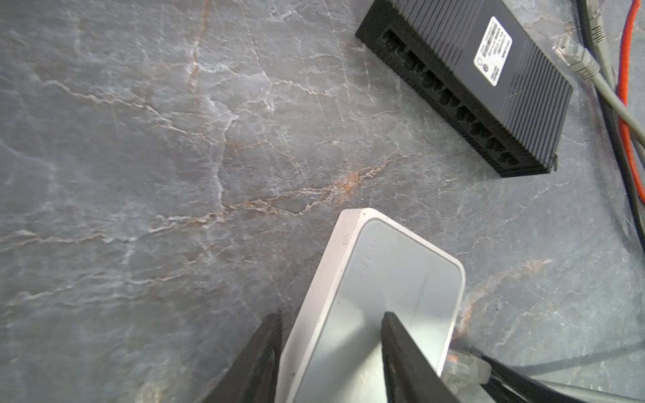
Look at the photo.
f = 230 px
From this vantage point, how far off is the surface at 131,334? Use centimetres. Around 8.6 centimetres.
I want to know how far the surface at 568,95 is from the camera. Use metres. 0.152 metres or so.
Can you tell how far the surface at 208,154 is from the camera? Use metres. I'd say 0.098 metres.
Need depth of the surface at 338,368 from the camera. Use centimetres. About 8.8 centimetres from the camera.
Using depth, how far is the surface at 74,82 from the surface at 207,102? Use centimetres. They're about 4.4 centimetres apart.
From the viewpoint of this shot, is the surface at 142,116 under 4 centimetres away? No.
